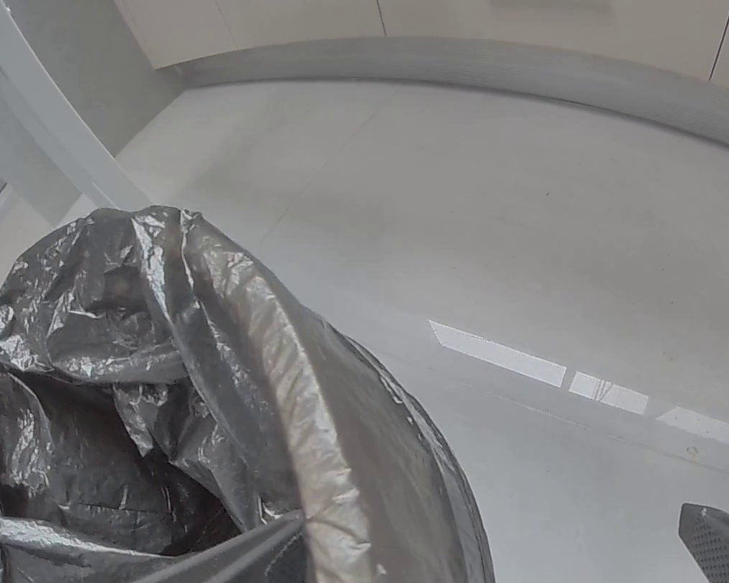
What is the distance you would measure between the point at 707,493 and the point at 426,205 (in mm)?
412

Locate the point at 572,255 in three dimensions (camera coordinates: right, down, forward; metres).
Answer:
(0.204, -0.040, 0.332)

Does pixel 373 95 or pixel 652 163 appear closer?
pixel 652 163

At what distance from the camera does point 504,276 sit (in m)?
0.348

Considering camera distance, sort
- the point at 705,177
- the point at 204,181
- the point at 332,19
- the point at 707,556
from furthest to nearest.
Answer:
the point at 204,181, the point at 332,19, the point at 705,177, the point at 707,556

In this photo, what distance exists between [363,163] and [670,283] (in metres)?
0.422

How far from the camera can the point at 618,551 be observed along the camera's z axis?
0.188 metres

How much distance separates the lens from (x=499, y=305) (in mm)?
333

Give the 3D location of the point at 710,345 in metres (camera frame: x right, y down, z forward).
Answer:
(0.299, 0.043, 0.230)

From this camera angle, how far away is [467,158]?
1.520 ft

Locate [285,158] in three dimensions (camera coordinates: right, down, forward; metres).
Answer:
(-0.133, -0.210, 0.610)

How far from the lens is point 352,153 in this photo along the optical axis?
0.553 meters

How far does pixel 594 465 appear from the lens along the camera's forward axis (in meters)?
0.228

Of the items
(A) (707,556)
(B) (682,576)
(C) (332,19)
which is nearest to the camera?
(A) (707,556)

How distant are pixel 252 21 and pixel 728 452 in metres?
0.930

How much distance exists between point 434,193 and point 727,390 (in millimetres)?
381

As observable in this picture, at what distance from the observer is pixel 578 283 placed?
314mm

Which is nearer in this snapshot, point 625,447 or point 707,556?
point 707,556

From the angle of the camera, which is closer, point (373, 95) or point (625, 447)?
point (625, 447)

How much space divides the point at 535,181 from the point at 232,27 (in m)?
0.673

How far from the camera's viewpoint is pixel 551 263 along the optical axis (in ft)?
1.104

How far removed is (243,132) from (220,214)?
0.230 meters

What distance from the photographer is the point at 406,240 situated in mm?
419
